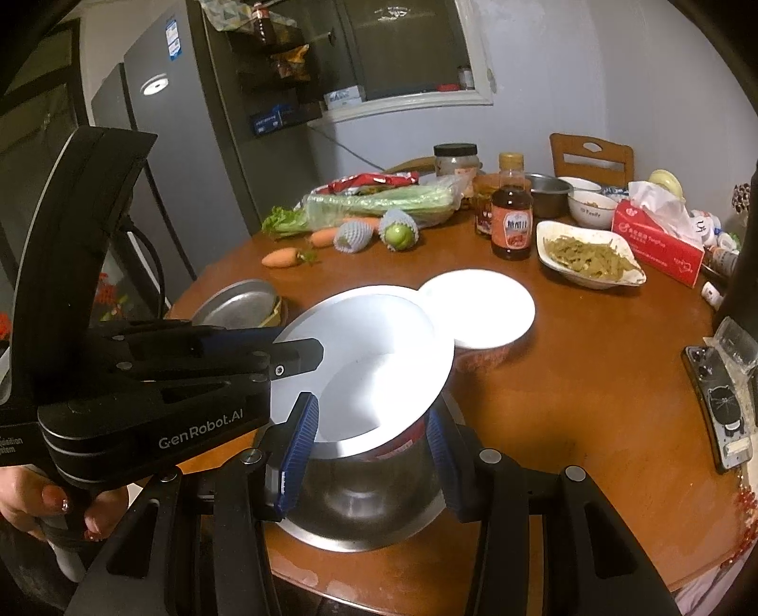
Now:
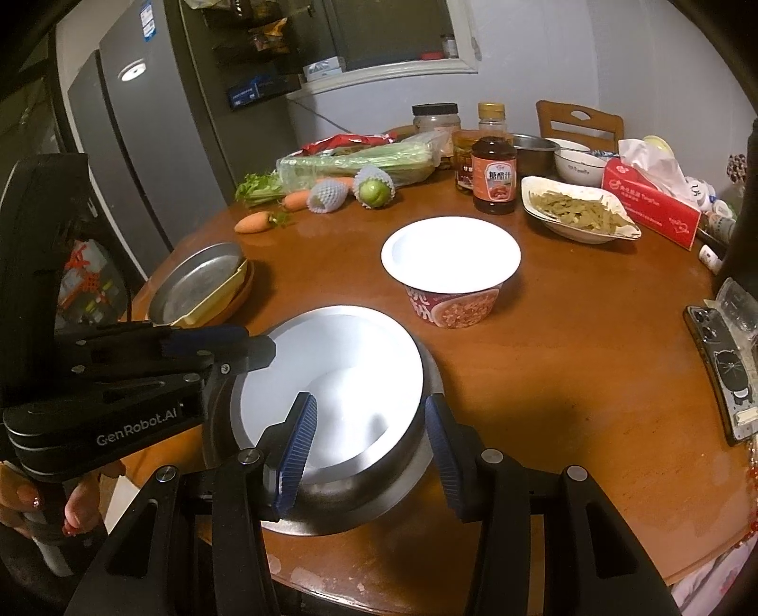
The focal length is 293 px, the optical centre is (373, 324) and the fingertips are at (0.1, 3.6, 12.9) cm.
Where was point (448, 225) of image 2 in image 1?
[470, 279]
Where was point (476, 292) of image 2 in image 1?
[495, 347]
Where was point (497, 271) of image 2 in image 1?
[513, 326]
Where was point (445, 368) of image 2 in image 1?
[465, 410]
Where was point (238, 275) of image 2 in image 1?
[275, 317]
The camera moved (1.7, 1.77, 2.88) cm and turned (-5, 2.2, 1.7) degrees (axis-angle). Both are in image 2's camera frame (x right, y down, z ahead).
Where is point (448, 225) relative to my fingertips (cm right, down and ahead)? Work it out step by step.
Same point in image 1: (470, 279)
Lens distortion: too large to triangulate
Estimated depth ≈ 24.9 cm
Right of the camera ≈ 6.8 cm
Down from the camera ≈ -8.9 cm
Offset = (right, down, depth) - fingertips = (6.8, -8.9, 24.9) - (0.1, 3.6, 12.9) = (6.7, -12.5, 12.0) cm
If I closed now, would that point be between the fingertips? no
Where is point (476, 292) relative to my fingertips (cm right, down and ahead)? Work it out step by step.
Same point in image 1: (495, 347)
Lens distortion: too large to triangulate
Estimated depth ≈ 17.9 cm
Right of the camera ≈ 6.6 cm
Down from the camera ≈ -2.1 cm
Offset = (right, down, depth) - fingertips = (6.6, -2.1, 17.9) - (0.1, 3.6, 12.9) = (6.5, -5.7, 5.0) cm
If I closed now, would that point be between the fingertips? no
